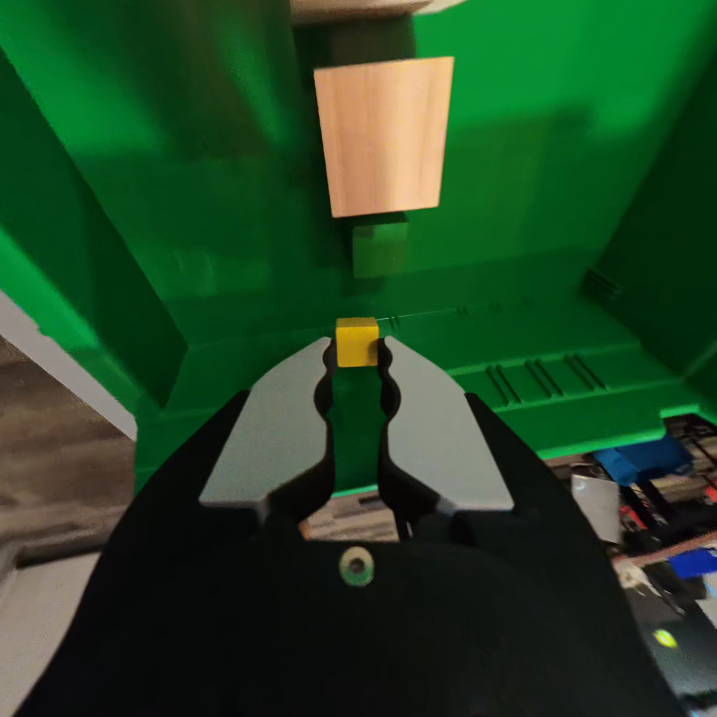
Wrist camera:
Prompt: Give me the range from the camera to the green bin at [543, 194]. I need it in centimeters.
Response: about 15.5 centimeters

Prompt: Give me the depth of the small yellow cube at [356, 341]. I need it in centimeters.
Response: about 14.0 centimeters

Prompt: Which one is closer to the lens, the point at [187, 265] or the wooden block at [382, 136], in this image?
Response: the wooden block at [382, 136]

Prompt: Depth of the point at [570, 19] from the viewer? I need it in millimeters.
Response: about 111 millimeters

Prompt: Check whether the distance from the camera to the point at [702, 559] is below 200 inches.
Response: yes

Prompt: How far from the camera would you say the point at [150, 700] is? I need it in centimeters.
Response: about 3.7 centimeters

